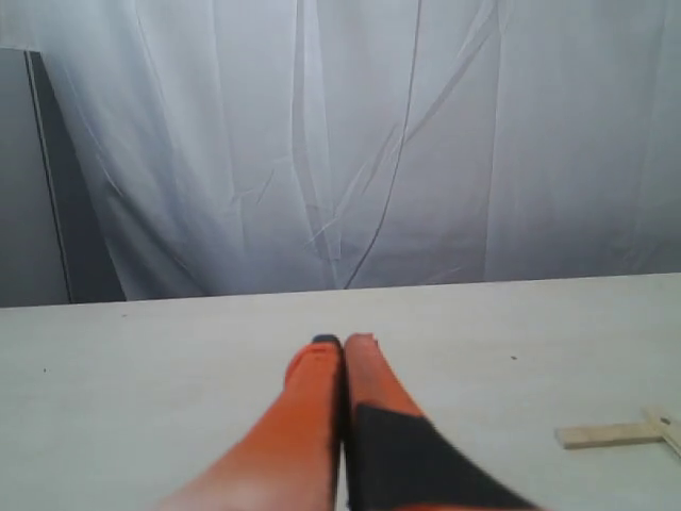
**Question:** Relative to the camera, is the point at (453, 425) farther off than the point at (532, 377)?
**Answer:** no

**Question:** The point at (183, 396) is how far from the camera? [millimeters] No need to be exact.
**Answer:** 494 mm.

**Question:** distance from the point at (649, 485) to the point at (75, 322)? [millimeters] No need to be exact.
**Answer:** That's roughly 605 mm.

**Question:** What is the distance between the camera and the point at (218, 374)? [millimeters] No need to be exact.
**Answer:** About 529 mm.

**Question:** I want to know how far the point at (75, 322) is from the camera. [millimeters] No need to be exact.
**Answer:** It's roughly 636 mm from the lens.

